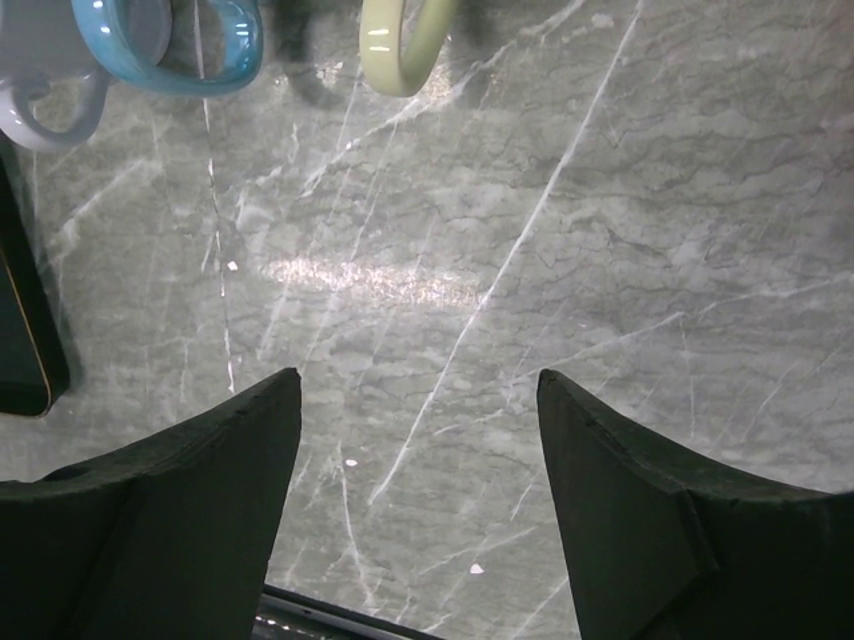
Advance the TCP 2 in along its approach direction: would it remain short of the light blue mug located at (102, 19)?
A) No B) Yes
B
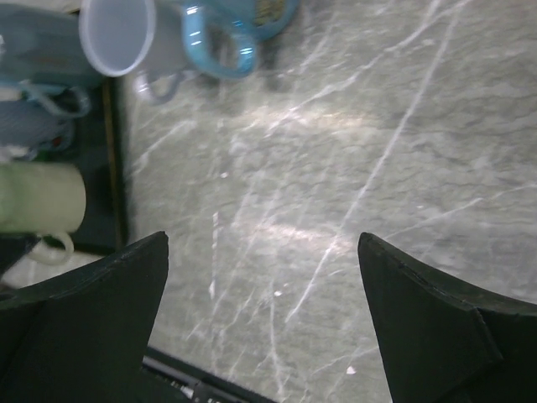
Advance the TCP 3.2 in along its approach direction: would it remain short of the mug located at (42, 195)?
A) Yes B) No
A
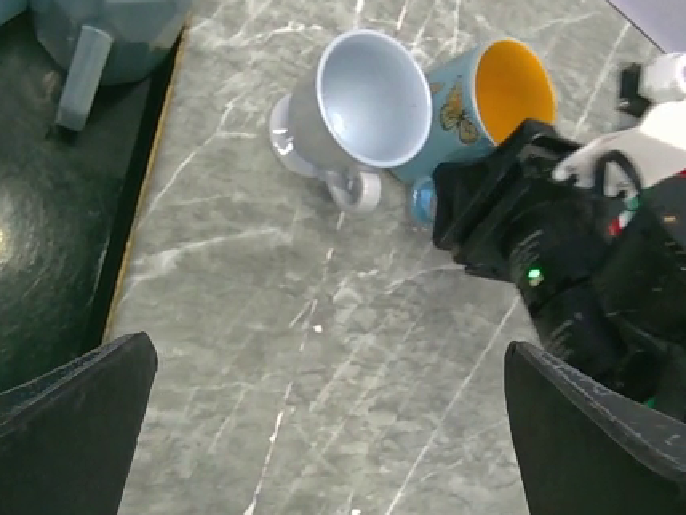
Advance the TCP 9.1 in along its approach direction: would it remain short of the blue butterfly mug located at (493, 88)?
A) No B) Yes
B
